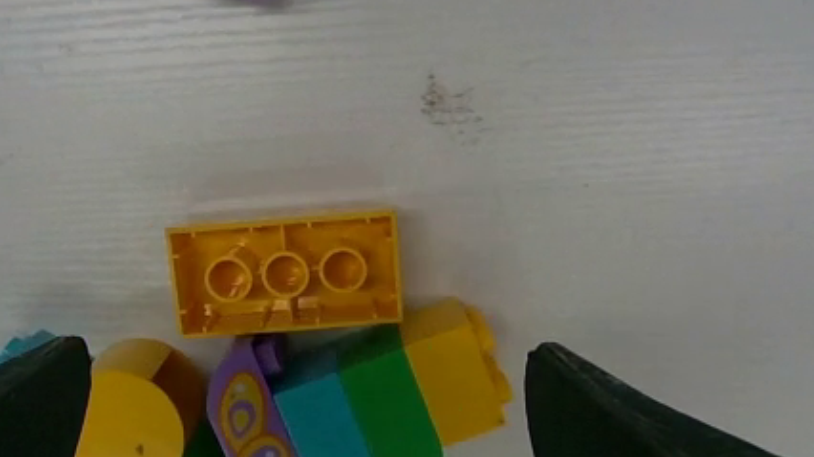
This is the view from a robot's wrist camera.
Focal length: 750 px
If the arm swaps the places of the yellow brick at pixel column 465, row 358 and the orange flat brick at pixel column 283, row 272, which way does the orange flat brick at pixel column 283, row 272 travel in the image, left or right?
Right

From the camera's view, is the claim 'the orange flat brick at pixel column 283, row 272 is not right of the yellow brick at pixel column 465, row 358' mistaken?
No

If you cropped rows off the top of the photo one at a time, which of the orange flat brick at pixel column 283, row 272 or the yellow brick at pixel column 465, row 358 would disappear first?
The orange flat brick

